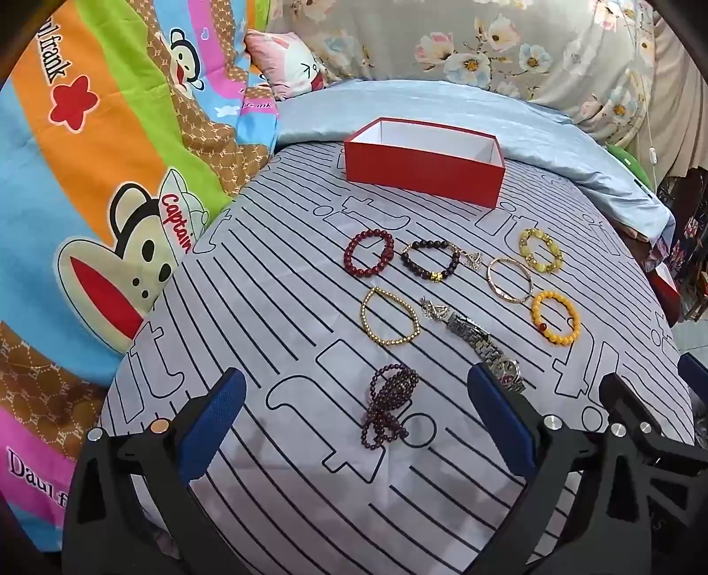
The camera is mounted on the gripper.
Checking pixel <391, 350> against pixel <375, 100>, the one with less depth is pixel <391, 350>.
From the viewpoint of this photo, pixel <459, 398> is 17.6 centimetres away.
The image puts pixel <194, 163> at a depth of 33.4 centimetres.
In this image, the depth of pixel <499, 429> is roughly 7.7 centimetres.
Comparing pixel <276, 261> and pixel <435, 485>, the more distant object is pixel <276, 261>.
